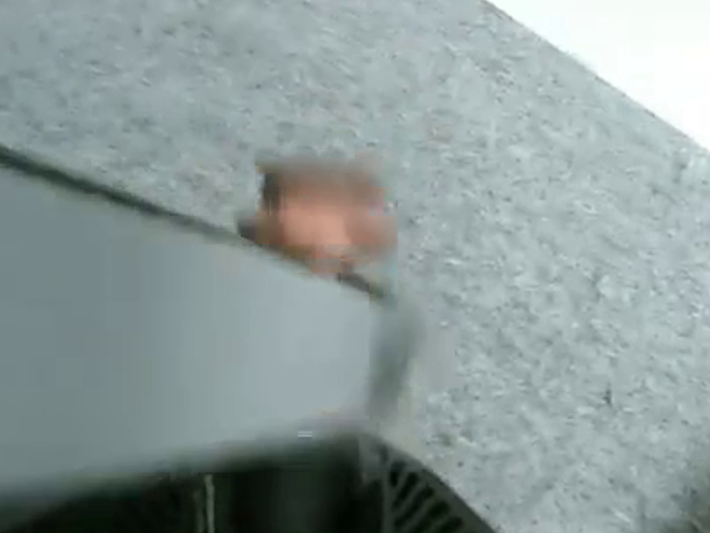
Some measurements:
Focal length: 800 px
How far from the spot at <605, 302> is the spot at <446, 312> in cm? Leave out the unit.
7
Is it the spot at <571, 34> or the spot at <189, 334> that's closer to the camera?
spot at <189, 334>
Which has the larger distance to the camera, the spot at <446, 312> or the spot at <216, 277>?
spot at <446, 312>
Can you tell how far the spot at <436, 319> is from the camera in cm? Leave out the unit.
27
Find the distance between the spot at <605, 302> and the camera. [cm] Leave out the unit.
31
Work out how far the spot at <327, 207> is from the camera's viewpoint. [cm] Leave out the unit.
9
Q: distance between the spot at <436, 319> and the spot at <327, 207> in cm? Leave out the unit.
18
